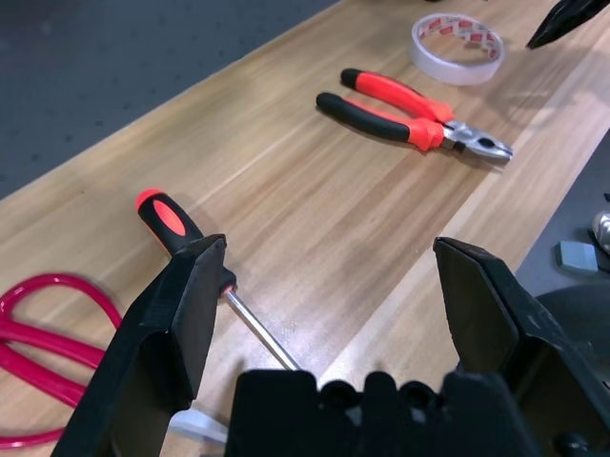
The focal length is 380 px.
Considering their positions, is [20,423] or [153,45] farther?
[153,45]

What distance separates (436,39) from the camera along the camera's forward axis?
0.375 metres

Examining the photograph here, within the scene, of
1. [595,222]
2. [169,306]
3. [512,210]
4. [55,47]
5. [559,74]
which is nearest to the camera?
[169,306]

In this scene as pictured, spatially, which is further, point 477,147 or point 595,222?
point 595,222

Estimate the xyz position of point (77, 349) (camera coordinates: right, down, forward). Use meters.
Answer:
(-0.122, 0.066, 0.201)

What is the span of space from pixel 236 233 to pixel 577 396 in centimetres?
20.8

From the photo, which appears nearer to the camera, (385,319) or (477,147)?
(385,319)

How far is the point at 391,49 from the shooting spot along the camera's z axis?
360 mm

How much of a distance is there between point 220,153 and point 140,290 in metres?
0.117

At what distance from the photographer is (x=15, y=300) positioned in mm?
216

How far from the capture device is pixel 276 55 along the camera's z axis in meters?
0.347

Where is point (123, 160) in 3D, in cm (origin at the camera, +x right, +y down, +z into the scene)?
(-13.4, -5.0, 27.8)

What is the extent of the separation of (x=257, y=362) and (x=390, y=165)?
0.562 feet

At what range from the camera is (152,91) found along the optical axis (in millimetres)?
293

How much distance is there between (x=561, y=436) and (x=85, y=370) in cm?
21.7

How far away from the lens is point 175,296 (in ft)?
0.293

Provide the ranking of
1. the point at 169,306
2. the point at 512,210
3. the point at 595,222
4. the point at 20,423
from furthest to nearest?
the point at 595,222, the point at 512,210, the point at 20,423, the point at 169,306

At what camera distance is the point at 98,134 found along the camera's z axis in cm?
28.0

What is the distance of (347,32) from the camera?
14.58 inches

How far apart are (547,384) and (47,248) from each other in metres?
0.270

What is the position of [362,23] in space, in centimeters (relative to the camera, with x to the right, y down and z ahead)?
(6.1, -20.9, 38.0)

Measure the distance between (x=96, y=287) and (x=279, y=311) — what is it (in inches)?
4.42

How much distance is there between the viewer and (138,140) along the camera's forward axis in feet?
0.945
